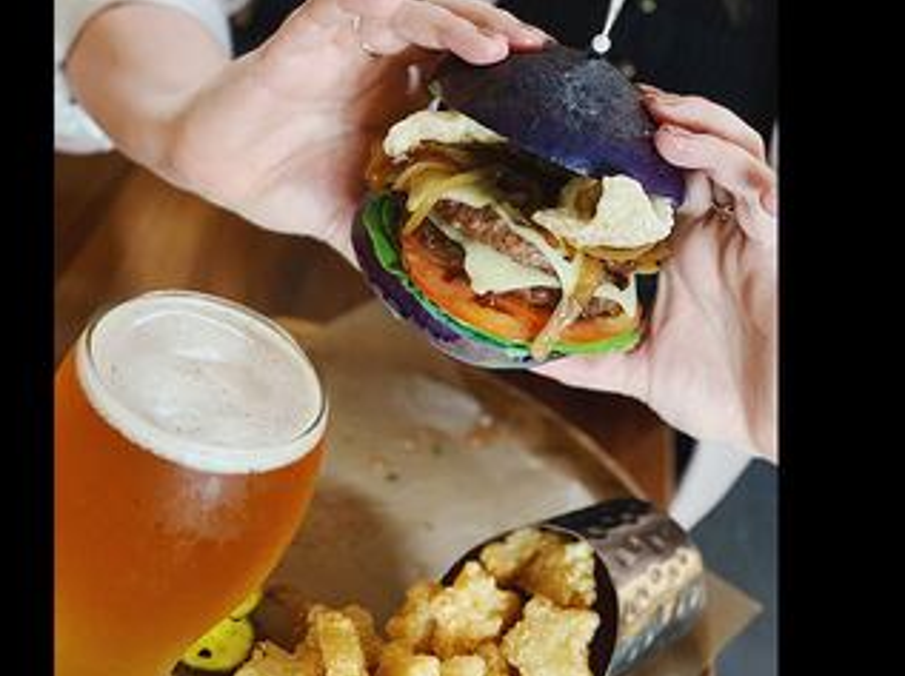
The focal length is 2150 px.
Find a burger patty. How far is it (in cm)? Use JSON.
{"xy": [523, 295], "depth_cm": 78.2}
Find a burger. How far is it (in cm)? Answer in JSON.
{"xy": [521, 209], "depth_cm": 76.2}
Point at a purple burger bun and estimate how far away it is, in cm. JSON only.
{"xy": [563, 115], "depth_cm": 71.4}
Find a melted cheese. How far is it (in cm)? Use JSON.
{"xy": [515, 272], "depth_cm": 77.0}
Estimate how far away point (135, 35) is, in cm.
87.4
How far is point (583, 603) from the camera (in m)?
0.92
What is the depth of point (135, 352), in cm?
73.2
